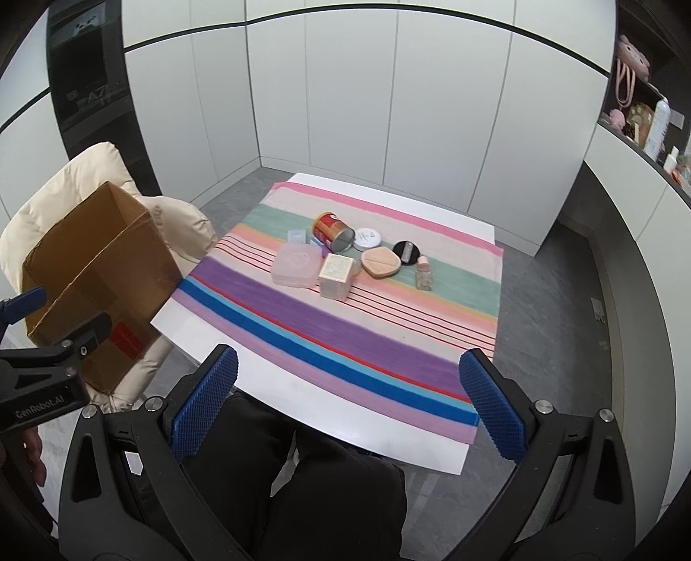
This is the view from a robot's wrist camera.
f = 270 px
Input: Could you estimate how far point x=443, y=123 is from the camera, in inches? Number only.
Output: 38.6
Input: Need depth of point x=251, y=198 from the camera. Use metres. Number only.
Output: 1.428
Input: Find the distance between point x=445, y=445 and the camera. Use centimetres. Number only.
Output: 27.6
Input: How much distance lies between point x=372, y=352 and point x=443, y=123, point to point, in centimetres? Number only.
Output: 105.5
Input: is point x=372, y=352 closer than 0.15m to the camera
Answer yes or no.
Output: No.
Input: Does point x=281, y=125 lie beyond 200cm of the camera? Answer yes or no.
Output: No.
